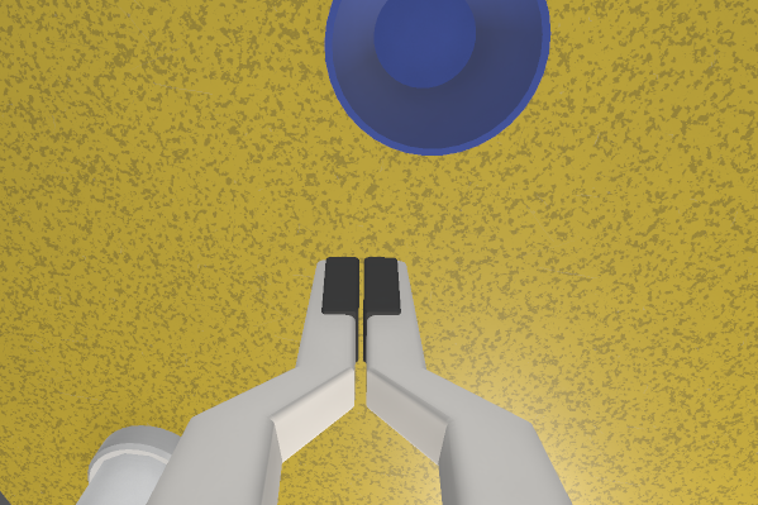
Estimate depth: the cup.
About 26.7 centimetres
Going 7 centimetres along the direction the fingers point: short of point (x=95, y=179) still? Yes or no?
Yes
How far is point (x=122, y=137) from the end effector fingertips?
About 24.9 centimetres
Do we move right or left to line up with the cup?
Right
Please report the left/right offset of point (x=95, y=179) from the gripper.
16.8 centimetres left
